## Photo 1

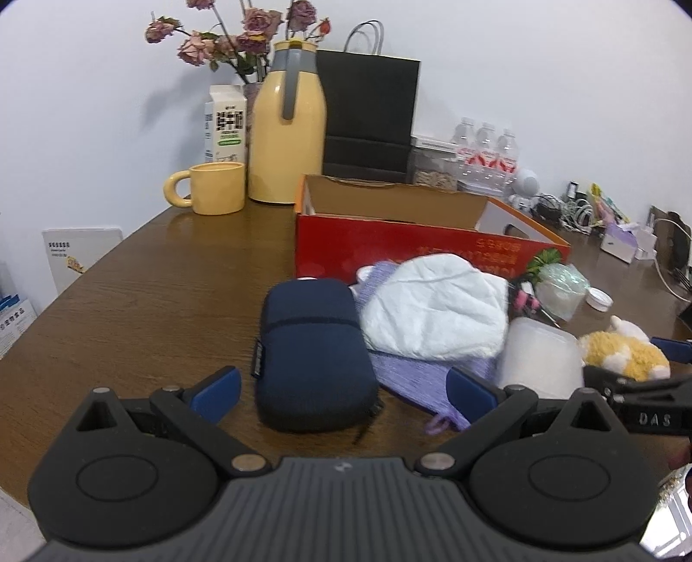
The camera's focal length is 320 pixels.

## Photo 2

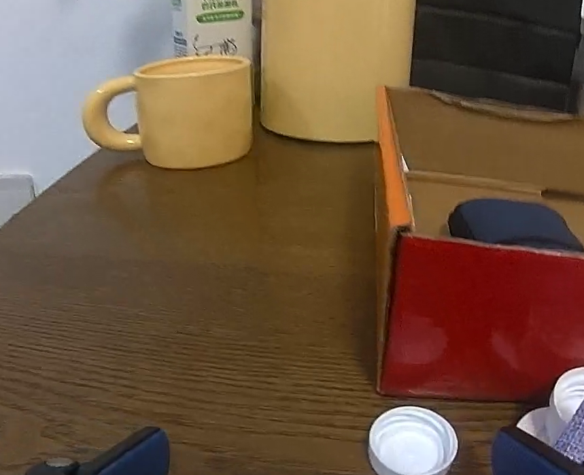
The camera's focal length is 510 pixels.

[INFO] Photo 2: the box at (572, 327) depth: 154 mm.
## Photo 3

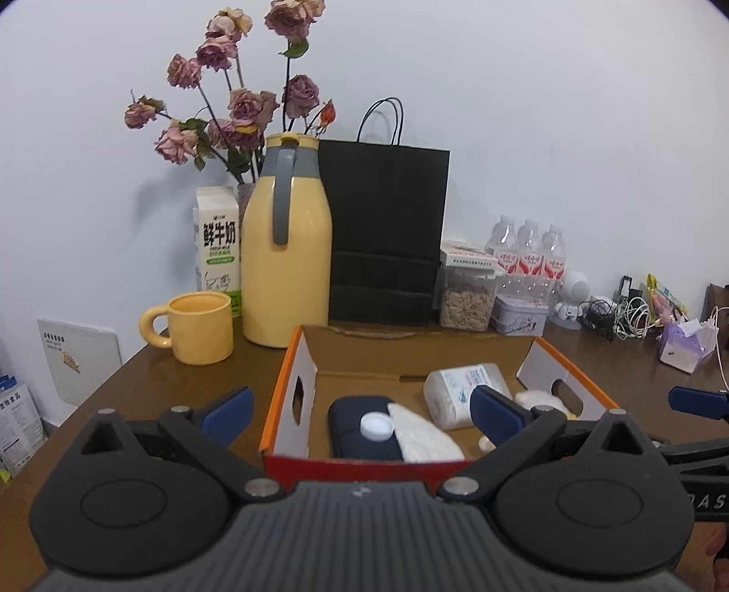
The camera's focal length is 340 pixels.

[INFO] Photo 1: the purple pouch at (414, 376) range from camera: 201 mm.
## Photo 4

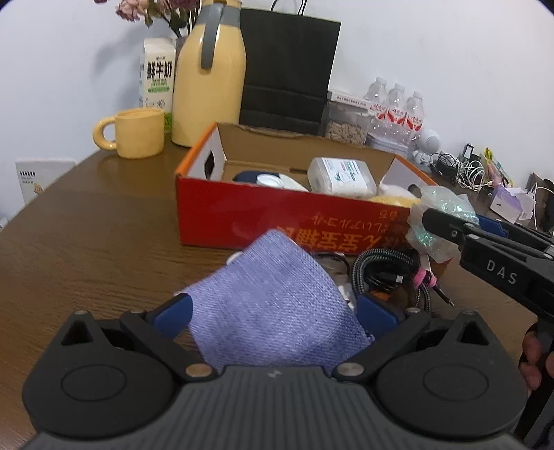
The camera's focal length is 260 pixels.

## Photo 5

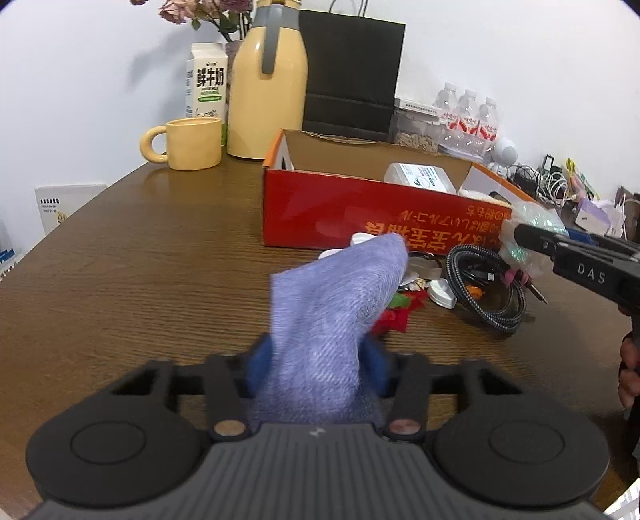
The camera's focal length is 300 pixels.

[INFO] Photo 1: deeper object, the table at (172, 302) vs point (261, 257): Point (261, 257).
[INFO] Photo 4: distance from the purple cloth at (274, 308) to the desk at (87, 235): 211 mm.
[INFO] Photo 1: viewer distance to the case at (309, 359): 185 mm.
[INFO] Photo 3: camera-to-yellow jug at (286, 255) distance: 453 mm.
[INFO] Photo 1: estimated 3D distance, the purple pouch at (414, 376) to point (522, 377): 70 mm.
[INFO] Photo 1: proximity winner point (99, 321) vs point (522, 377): Point (522, 377).
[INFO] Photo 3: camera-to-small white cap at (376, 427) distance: 277 mm.
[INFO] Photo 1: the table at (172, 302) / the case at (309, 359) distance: 161 mm.
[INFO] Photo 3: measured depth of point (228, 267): 558 mm.
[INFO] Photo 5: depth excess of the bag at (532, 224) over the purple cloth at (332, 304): 55 mm.
